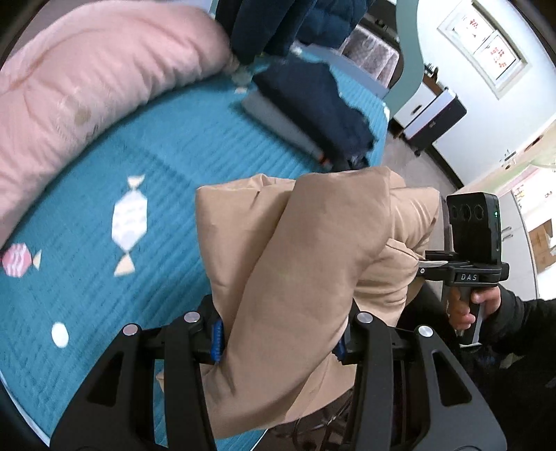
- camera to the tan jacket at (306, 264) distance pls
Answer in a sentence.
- The depth of the tan jacket at (306, 264) is 7.8 centimeters.
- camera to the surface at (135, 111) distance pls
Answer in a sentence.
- The depth of the surface at (135, 111) is 36.3 centimeters.
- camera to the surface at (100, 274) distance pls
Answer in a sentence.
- The depth of the surface at (100, 274) is 24.0 centimeters.
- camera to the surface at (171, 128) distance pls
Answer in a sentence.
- The depth of the surface at (171, 128) is 38.0 centimeters.
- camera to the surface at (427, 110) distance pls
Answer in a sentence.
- The depth of the surface at (427, 110) is 140.1 centimeters.
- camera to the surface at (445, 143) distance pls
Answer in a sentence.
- The depth of the surface at (445, 143) is 180.5 centimeters.
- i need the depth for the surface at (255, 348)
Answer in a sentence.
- The depth of the surface at (255, 348) is 7.1 centimeters.
